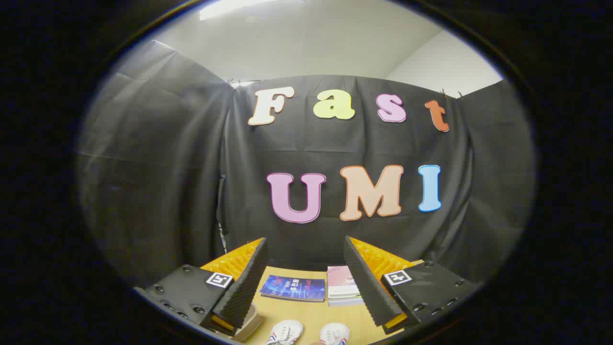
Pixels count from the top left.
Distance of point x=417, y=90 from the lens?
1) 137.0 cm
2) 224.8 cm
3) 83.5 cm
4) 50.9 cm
3
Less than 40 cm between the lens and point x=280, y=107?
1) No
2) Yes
1
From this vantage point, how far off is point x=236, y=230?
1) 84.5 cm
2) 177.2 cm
1
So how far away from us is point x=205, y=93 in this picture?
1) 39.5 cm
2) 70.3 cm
2
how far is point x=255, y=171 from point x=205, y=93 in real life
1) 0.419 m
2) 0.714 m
2
